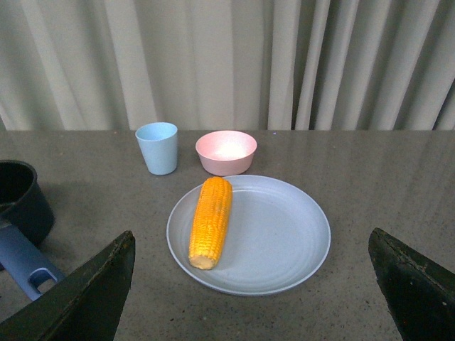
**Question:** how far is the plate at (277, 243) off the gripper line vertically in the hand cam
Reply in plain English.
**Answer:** 8.4 inches down relative to the gripper axis.

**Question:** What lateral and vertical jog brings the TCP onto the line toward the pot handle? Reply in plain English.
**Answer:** That's 7.7 inches left and 5.5 inches down.

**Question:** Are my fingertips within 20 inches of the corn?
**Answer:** yes

